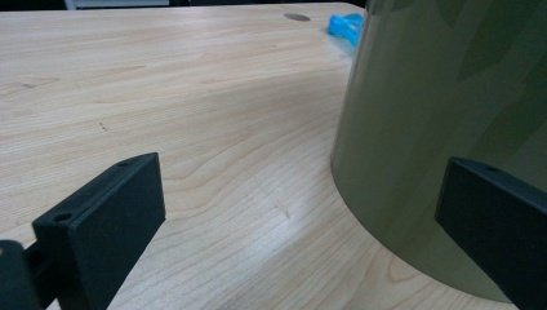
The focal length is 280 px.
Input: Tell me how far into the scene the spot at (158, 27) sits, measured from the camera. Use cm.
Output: 36.6 cm
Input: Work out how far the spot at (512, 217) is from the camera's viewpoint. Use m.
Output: 0.066 m
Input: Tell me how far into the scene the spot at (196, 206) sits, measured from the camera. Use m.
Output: 0.158 m
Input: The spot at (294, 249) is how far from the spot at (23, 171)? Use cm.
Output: 16.0 cm
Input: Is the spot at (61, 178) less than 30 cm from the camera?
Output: Yes
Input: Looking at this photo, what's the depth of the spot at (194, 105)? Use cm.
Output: 23.6 cm
